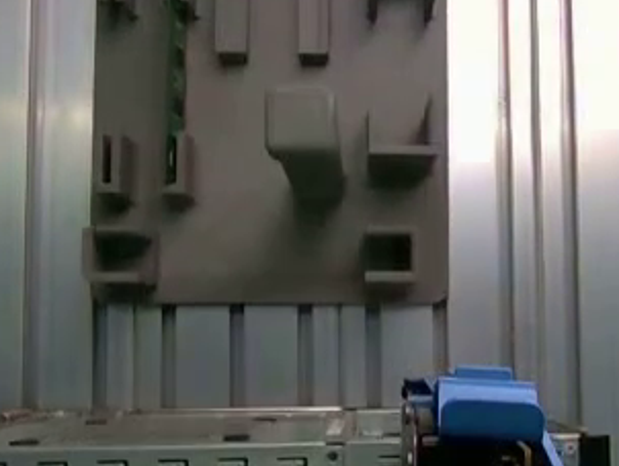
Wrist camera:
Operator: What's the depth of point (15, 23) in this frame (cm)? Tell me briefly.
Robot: Point (15, 23) has a depth from the camera of 52 cm.
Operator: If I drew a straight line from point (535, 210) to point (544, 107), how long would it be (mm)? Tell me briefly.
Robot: Point (544, 107) lies at a distance from point (535, 210) of about 63 mm.
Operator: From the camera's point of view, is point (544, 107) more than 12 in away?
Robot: Yes.
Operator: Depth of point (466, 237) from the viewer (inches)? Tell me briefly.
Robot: Looking through the camera, point (466, 237) is about 19 in away.
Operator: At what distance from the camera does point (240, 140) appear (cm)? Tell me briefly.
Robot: The camera is separated from point (240, 140) by 49 cm.
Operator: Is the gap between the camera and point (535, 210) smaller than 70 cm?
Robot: Yes.
